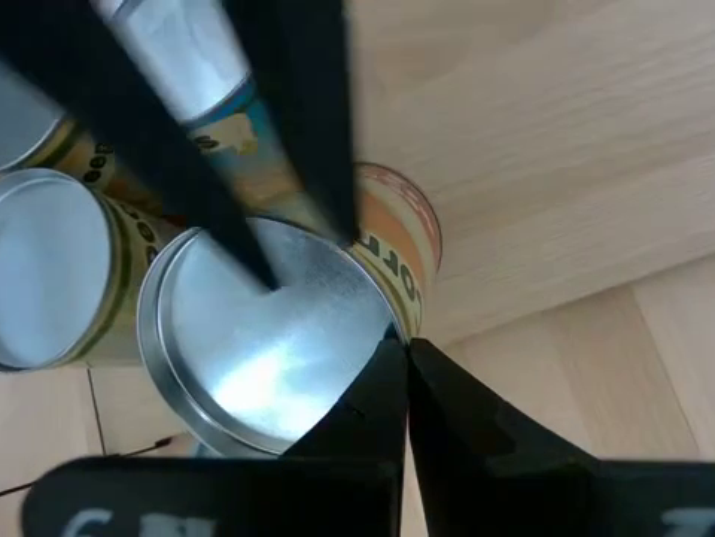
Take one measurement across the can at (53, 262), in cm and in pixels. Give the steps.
Physical size ~ 6.4 cm
Edge pixels: (21, 371), (78, 182)
Size in pixels = sqrt((78 - 21)**2 + (371 - 182)**2) = 197 px
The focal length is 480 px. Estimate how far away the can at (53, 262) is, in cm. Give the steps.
Distance from the camera = focal length * physical size / size in pixels = 480 * 6.4 / 197 = 15.6 cm
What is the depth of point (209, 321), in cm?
13.1
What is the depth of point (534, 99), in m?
0.231
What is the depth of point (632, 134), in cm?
21.9
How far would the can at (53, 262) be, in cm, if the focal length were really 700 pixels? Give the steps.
Distance from the camera = focal length * physical size / size in pixels = 700 * 6.4 / 197 = 22.7 cm
